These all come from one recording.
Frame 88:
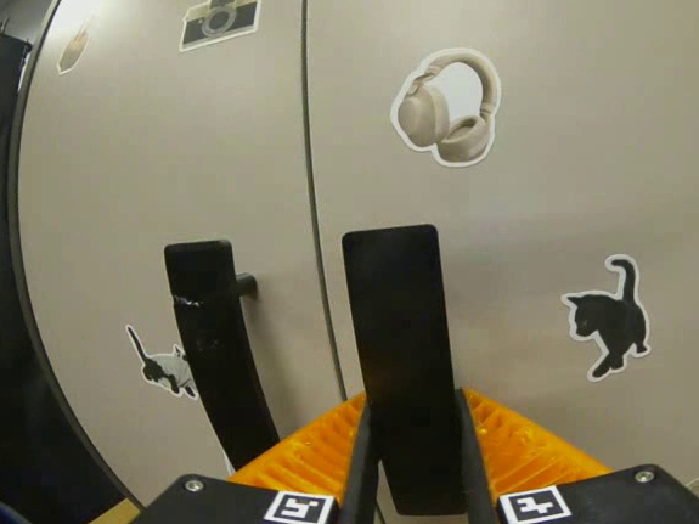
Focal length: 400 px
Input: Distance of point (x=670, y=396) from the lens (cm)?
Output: About 13.2 cm.
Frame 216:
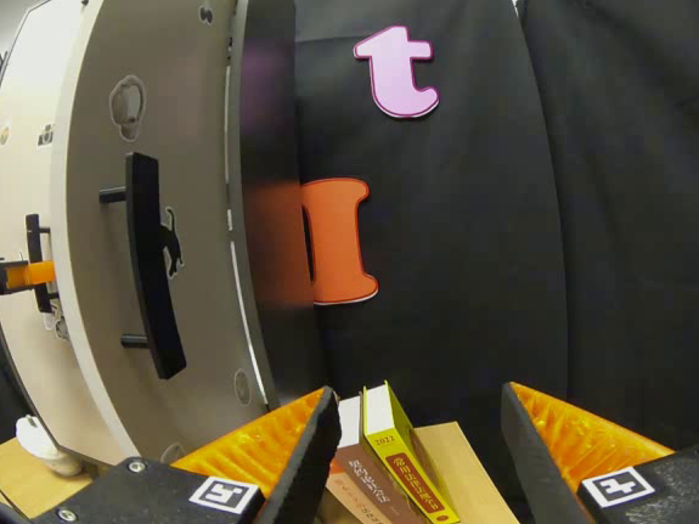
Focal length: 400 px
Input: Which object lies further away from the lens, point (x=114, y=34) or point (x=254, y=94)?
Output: Point (x=254, y=94).
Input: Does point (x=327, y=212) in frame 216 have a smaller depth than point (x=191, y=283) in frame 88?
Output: No.
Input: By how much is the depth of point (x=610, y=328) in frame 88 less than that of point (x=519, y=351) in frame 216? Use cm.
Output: 70.6 cm.
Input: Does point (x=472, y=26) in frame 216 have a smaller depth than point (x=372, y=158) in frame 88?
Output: No.
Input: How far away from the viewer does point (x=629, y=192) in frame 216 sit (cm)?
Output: About 63.5 cm.
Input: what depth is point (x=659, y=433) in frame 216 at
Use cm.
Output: About 55.0 cm.
